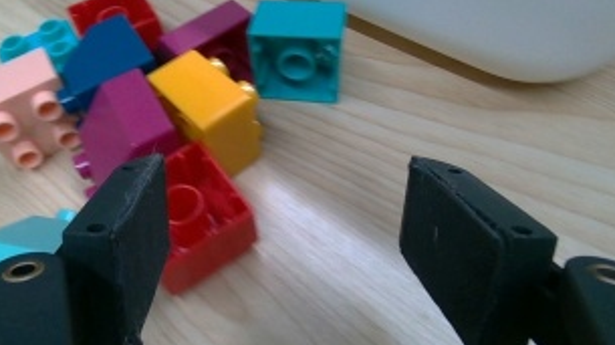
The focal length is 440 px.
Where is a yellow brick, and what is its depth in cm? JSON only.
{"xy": [212, 107], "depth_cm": 13.1}
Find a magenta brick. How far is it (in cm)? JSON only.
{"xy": [124, 124], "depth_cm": 13.1}
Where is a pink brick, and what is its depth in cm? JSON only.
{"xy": [13, 107], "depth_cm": 14.7}
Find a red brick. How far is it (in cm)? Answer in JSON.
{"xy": [212, 220], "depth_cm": 13.0}
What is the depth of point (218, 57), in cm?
16.3
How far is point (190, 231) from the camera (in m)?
0.12
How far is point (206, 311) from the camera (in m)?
0.13
